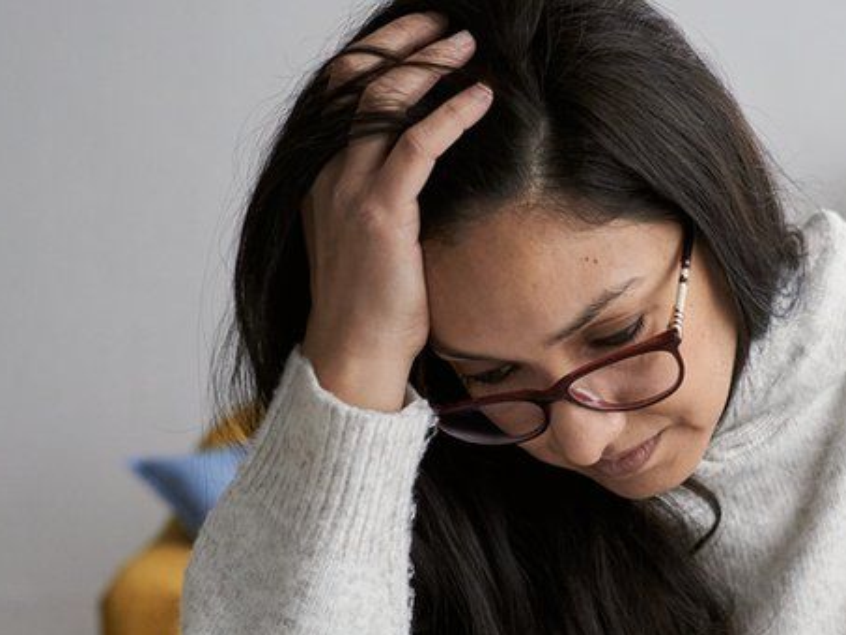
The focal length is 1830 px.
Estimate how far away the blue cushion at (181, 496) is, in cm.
315.2
